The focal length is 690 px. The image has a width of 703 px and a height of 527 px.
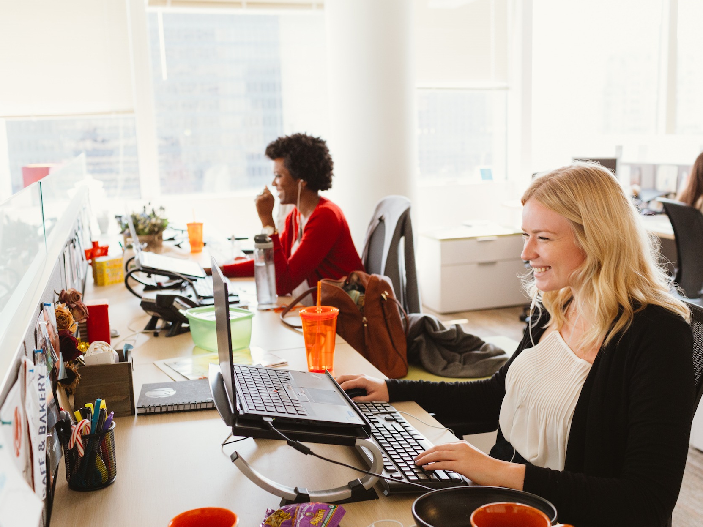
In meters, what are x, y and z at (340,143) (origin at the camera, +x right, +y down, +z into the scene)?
(-0.08, -0.81, 4.72)

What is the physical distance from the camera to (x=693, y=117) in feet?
19.9

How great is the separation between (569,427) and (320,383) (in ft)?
1.55

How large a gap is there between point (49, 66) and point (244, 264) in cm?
280

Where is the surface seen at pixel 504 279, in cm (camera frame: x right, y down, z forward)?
(113, 12, 509)

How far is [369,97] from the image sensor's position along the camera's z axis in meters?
4.55

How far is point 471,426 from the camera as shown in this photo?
1536 millimetres

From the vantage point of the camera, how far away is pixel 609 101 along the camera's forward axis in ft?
19.7

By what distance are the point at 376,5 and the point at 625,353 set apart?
373cm

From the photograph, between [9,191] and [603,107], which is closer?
[9,191]

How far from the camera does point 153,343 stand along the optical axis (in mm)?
1997

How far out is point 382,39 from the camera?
4478mm

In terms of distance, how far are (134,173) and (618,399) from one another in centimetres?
466

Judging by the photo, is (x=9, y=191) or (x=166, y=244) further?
(x=9, y=191)

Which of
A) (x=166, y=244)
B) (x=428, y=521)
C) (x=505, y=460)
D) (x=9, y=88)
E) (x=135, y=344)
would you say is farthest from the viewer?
(x=9, y=88)

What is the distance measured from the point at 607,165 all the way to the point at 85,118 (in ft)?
12.4

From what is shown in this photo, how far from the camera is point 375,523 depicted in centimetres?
102

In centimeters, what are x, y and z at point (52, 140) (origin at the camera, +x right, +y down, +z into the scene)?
(-214, -88, 498)

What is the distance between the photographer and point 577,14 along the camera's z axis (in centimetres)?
580

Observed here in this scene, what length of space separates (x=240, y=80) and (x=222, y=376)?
443 centimetres

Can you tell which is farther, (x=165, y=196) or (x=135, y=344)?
(x=165, y=196)

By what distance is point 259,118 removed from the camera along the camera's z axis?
5441 mm

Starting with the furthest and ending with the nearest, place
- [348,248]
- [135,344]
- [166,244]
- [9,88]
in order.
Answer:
[9,88] → [166,244] → [348,248] → [135,344]
